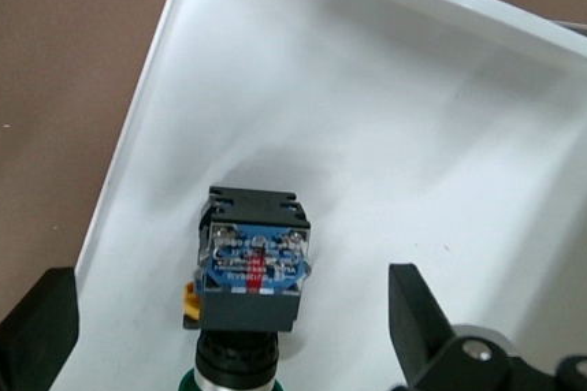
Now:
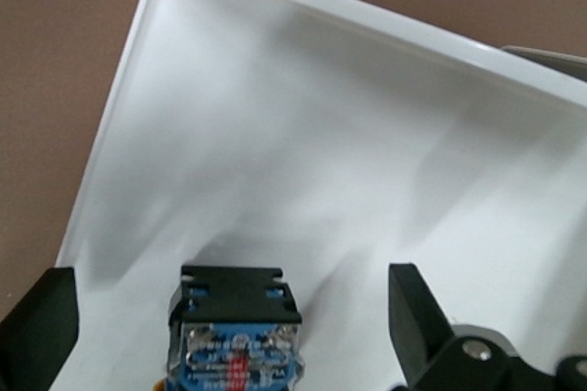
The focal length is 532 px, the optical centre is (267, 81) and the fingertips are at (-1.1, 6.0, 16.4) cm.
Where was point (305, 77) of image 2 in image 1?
[329, 31]
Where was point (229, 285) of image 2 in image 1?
[250, 201]
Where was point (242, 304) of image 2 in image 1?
[261, 212]
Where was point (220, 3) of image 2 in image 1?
out of view
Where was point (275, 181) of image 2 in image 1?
[293, 116]
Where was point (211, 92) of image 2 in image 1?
[243, 42]
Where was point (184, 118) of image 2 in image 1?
[217, 66]
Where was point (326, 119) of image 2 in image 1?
[344, 67]
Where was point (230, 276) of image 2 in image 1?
[251, 195]
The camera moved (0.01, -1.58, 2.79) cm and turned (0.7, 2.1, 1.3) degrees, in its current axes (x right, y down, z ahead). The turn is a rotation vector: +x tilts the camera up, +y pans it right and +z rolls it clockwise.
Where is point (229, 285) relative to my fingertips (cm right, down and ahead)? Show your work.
In image 1: (250, 201)
Lens distortion: small
With the camera's turn undone = (250, 201) rotated by (-0.7, -2.1, -1.3) degrees = (233, 209)
Parallax in y = 209 - 285 = -76 px
Pixels from centre = 209 - 81 = 128 px
Depth = (focal length * move down - pixels from centre * move ahead) / parallax = (532 * (-1.58) - 128 * 2.79) / (-76) = (-840.56 - 357.12) / (-76) = -1197.68 / (-76) = 15.8 cm
Right of the camera = (x - centre x) * depth / focal length = (229 - 267) * 15.8 / 532 = -1.1 cm
Down from the camera = (y - centre y) * depth / focal length = (285 - 81) * 15.8 / 532 = 6.1 cm
Offset = (right, down, depth) - fingertips = (-1.1, 6.1, 15.8) - (-1.1, 6.0, 16.4) = (0.0, 0.1, -0.6) cm
Between the fingers? yes
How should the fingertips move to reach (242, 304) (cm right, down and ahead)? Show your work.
In image 1: (261, 212)
Lens distortion: small
With the camera's turn undone = (261, 212) rotated by (-0.7, -2.1, -1.3) degrees = (244, 219)
Parallax in y = 219 - 304 = -85 px
Pixels from centre = 219 - 81 = 138 px
Depth = (focal length * move down - pixels from centre * move ahead) / parallax = (532 * (-1.58) - 138 * 2.79) / (-85) = (-840.56 - 385.02) / (-85) = -1225.58 / (-85) = 14.4 cm
Right of the camera = (x - centre x) * depth / focal length = (242 - 267) * 14.4 / 532 = -0.7 cm
Down from the camera = (y - centre y) * depth / focal length = (304 - 81) * 14.4 / 532 = 6.0 cm
Offset = (right, down, depth) - fingertips = (-0.7, 6.0, 14.4) - (-1.1, 6.0, 16.4) = (0.4, 0.0, -2.0) cm
Between the fingers? yes
